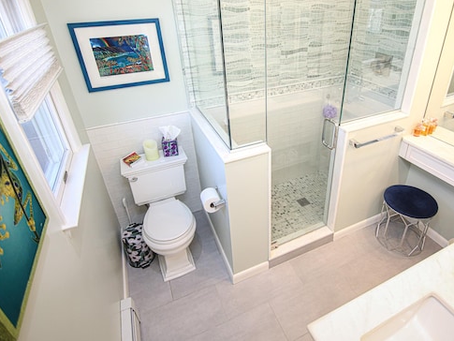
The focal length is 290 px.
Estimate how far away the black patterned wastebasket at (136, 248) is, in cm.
240.0
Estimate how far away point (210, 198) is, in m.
1.936
